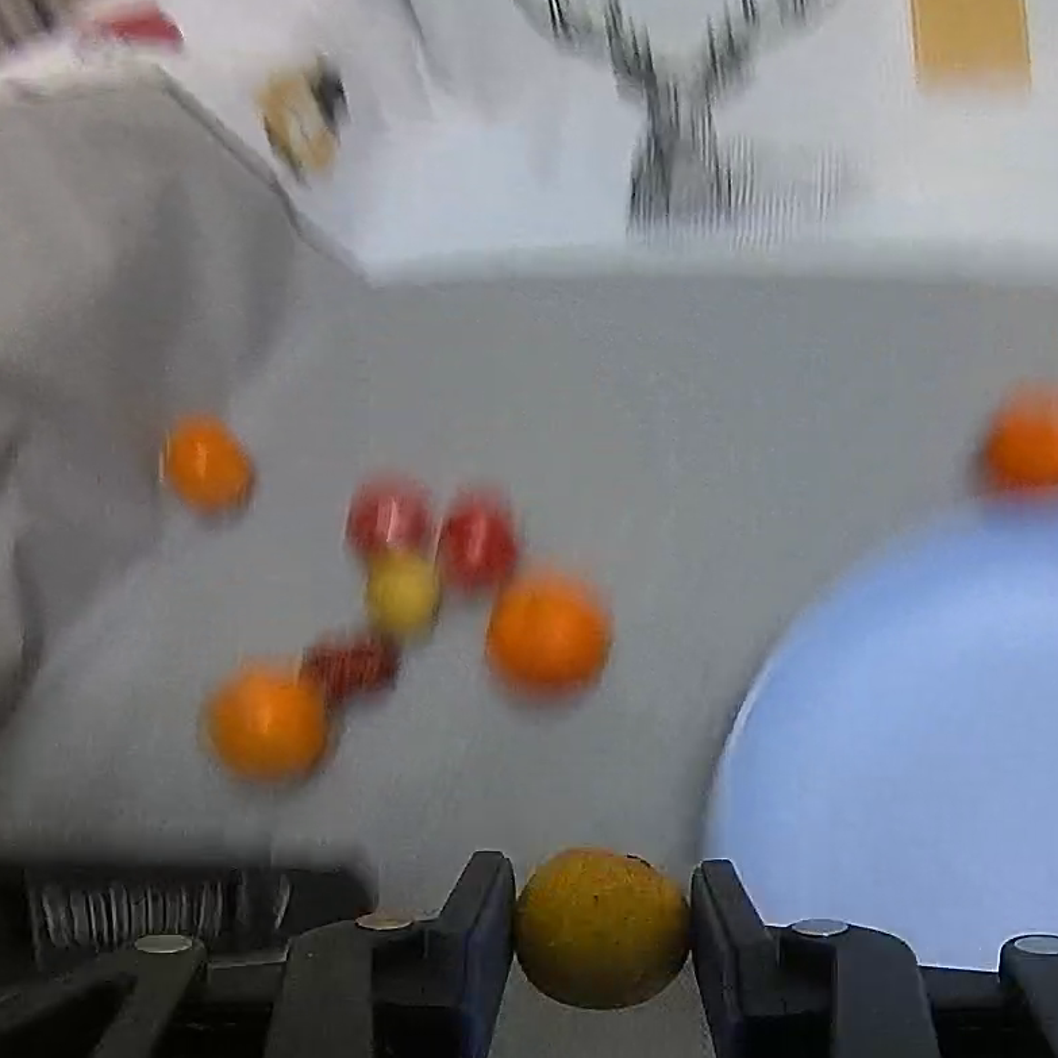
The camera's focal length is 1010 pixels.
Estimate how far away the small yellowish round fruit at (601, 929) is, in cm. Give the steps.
Actual size ≈ 2.1 cm
Opposite edges: (601, 850), (601, 1010)
Size in pixels = 1010 - 850 = 160 px
Distance = focal length * actual size / size in pixels = 1010 * 2.1 / 160 = 13.3 cm
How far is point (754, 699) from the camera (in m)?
0.270
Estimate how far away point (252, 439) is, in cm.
43.6
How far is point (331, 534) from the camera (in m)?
0.387
